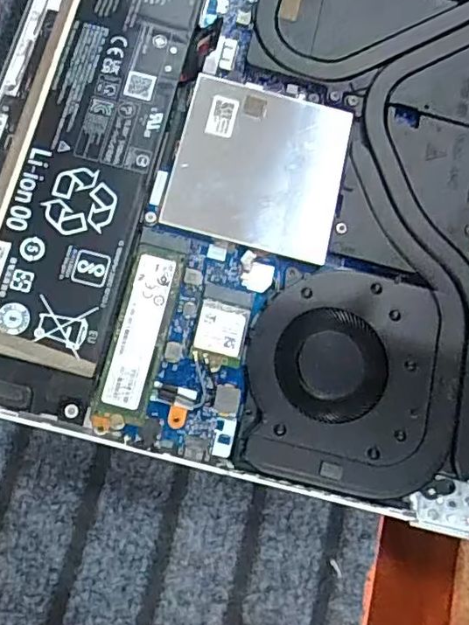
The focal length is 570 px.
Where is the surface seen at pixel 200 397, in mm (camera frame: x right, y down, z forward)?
(-15, 36, 239)

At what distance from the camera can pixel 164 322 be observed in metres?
0.241

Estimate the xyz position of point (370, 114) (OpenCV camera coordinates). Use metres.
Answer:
(0.064, -0.095, 0.277)

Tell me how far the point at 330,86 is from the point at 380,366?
0.136 meters

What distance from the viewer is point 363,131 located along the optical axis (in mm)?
274

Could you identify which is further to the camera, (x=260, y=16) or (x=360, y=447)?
(x=260, y=16)

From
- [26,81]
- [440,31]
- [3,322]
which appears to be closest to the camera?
[3,322]

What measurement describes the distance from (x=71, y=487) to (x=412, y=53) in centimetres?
26.2

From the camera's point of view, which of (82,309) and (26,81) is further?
(26,81)

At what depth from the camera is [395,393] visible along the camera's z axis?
24.9cm

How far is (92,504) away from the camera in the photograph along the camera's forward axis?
239 millimetres

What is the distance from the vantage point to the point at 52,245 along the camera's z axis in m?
0.238

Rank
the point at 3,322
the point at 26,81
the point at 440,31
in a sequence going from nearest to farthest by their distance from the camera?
the point at 3,322
the point at 26,81
the point at 440,31

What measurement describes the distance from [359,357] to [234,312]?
5.7cm

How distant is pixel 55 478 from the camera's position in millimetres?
239

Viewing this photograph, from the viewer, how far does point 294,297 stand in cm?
25.0

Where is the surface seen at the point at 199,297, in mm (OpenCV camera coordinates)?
(-16, -7, 248)

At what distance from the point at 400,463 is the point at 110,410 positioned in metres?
0.121

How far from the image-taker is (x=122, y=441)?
0.230 meters

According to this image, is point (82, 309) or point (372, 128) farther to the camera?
point (372, 128)

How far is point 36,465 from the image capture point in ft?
0.784

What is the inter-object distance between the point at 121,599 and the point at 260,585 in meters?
0.059

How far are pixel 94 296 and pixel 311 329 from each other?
9.4 cm
